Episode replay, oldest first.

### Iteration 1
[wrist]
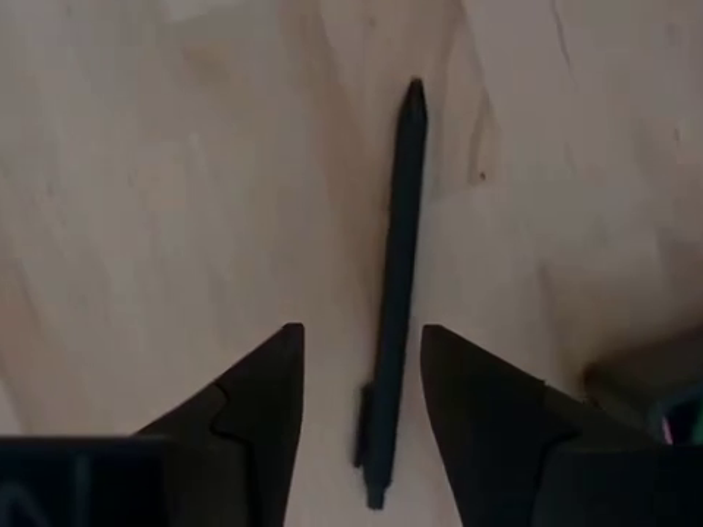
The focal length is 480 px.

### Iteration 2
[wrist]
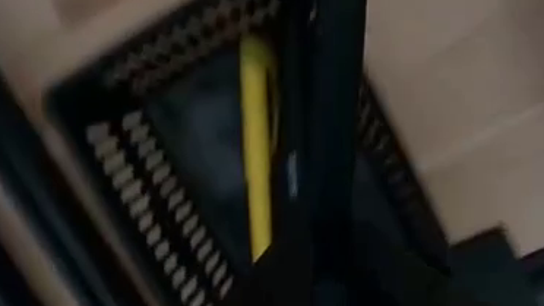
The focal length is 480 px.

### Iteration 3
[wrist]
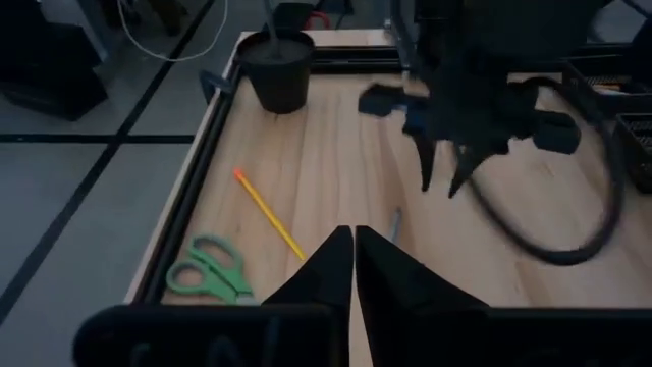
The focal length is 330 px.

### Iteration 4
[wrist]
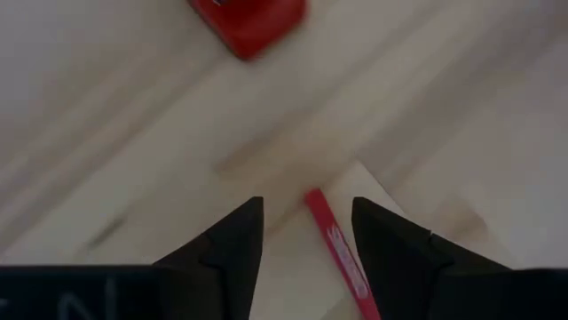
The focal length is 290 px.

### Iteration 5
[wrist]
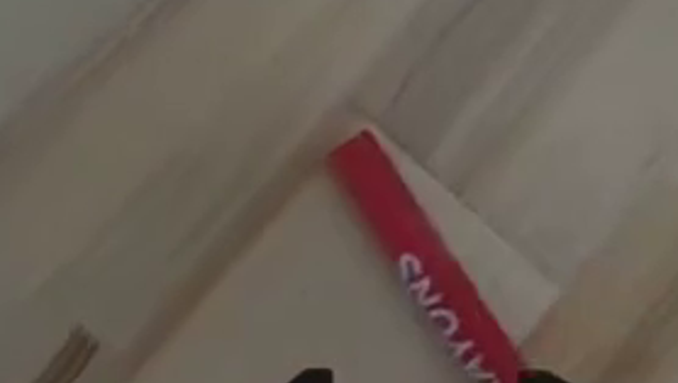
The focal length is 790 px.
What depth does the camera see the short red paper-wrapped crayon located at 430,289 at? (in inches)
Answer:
4.7
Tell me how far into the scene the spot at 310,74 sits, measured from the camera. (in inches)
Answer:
4.8
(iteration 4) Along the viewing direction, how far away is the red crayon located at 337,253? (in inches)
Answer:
5.0
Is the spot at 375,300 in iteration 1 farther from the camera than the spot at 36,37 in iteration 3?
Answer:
No
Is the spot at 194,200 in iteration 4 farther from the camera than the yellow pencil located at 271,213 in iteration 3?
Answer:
No
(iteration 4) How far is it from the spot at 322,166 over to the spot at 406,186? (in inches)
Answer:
1.6
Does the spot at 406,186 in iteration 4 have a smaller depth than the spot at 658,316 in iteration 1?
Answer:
Yes
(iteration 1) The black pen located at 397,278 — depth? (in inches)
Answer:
6.3
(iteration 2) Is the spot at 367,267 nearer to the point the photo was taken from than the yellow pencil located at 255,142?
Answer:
Yes
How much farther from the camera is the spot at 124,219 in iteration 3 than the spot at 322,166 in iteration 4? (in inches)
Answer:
52.1
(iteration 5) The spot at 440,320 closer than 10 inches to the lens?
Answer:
Yes
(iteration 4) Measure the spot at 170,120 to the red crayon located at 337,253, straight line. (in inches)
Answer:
3.6
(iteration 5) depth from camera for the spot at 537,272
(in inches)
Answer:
4.9
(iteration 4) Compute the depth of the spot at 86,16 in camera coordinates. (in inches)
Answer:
4.6
